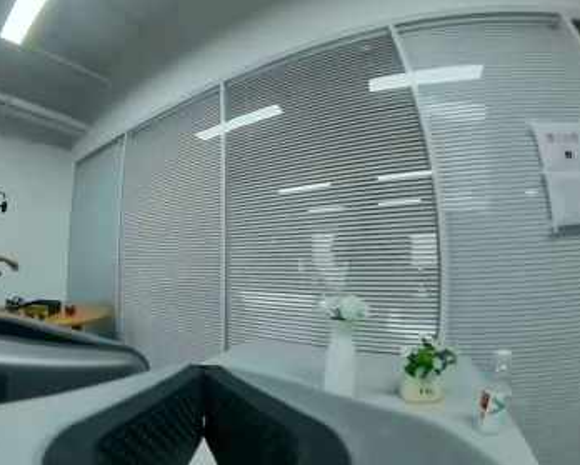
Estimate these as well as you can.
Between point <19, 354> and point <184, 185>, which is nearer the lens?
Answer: In the comparison between point <184, 185> and point <19, 354>, the closer to the camera is point <19, 354>.
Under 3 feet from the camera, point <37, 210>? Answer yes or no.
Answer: No.
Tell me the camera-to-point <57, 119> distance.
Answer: The z-distance from the camera to point <57, 119> is 6.2 feet.
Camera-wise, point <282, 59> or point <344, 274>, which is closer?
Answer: Between point <282, 59> and point <344, 274>, the lens is nearest to point <344, 274>.
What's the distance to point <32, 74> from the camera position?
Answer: The z-distance from the camera to point <32, 74> is 5.3 feet.
